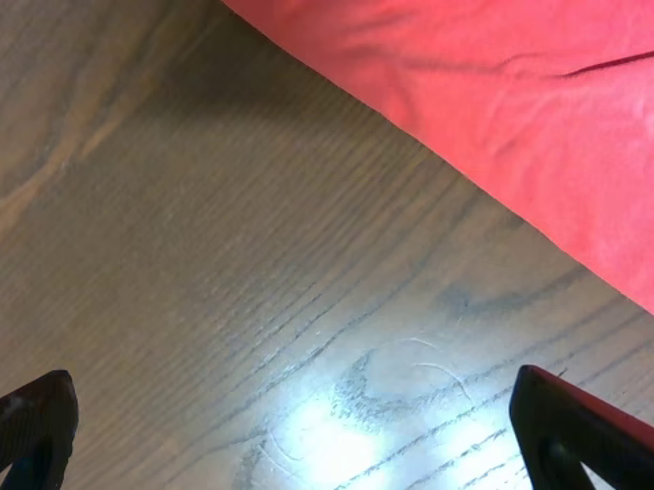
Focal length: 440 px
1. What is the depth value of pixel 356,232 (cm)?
23.0
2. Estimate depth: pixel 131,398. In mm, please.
241
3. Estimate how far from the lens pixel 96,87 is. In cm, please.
22.4
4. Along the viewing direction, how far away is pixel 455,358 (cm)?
23.7
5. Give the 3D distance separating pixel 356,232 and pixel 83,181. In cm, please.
14.9
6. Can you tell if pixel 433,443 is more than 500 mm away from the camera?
No.
